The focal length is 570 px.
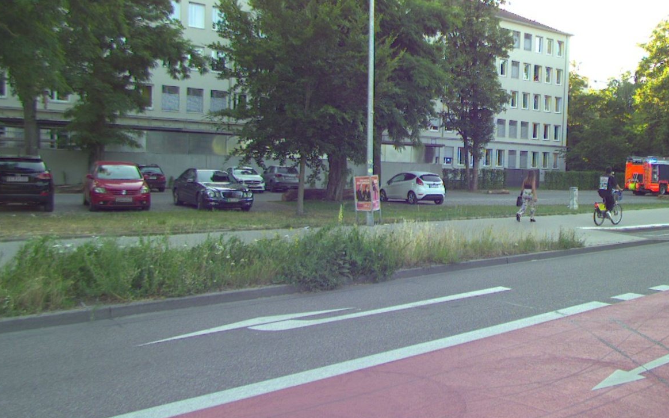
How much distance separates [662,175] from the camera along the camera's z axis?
4423 centimetres

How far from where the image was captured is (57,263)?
7521 millimetres

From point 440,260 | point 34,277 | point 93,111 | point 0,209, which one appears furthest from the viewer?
point 93,111

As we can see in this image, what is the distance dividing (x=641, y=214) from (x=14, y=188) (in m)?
20.4

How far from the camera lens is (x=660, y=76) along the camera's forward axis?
5714 cm

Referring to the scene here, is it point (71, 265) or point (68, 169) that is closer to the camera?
point (71, 265)

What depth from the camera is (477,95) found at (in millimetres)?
41309

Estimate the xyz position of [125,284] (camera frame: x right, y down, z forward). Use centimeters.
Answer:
(-242, 85, 717)

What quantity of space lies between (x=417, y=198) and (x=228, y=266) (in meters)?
17.7

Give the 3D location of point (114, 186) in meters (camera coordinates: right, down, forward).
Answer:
(-6.83, -0.71, 19.07)

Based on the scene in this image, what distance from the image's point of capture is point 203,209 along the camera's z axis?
727 inches

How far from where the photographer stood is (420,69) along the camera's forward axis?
22.2 meters

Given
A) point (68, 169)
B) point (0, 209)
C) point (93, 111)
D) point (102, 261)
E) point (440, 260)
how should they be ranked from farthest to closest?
point (68, 169) → point (93, 111) → point (0, 209) → point (440, 260) → point (102, 261)

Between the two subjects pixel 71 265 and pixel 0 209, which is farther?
pixel 0 209

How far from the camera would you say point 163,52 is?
3378 centimetres

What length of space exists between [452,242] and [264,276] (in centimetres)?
360

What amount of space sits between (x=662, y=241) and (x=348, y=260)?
9197 millimetres

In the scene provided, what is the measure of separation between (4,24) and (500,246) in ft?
38.7

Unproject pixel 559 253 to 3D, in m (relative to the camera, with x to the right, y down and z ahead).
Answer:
(4.64, 0.89, 11.31)

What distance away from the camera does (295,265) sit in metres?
8.22

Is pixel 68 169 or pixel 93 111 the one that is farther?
pixel 68 169

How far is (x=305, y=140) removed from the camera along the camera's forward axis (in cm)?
1642

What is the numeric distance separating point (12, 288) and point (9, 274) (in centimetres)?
32
